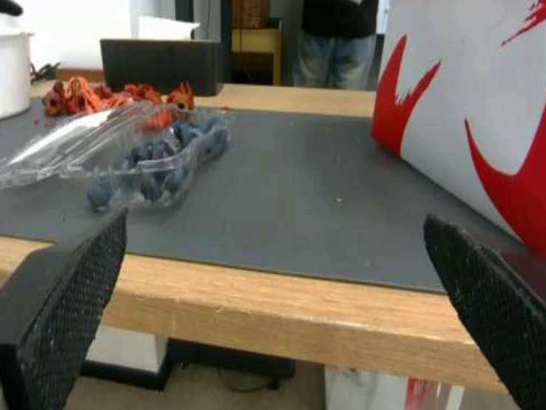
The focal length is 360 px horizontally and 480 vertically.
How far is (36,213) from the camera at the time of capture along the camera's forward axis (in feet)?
0.886

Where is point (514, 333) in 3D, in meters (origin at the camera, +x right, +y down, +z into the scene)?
(0.055, 0.022, 0.085)

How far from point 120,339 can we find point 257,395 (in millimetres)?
459

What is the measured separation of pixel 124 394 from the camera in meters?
1.110

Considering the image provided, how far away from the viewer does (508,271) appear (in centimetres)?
8.9

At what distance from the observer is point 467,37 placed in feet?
0.945

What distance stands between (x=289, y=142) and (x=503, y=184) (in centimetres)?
24.4

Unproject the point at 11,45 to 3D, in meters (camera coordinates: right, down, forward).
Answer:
(-0.372, -0.171, 0.477)

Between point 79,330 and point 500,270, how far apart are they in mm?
104

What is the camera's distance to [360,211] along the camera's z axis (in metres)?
0.303

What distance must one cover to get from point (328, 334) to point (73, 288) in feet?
0.471

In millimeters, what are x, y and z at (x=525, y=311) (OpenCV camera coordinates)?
(55, 17, 82)

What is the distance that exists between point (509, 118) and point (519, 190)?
0.124 feet

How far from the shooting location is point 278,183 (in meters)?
0.346

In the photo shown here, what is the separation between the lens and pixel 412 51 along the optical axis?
36.1 cm

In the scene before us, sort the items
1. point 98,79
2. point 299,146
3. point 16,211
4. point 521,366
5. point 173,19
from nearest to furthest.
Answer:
point 521,366
point 16,211
point 299,146
point 98,79
point 173,19

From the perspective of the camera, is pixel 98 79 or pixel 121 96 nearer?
pixel 121 96

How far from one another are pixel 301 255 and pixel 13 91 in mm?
502

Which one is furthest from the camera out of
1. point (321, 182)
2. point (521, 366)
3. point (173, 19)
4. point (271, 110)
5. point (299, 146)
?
point (173, 19)

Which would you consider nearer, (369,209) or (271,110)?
(369,209)

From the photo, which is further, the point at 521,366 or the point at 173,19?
the point at 173,19

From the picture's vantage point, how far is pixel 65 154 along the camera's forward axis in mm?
306

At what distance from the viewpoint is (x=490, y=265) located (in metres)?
0.094
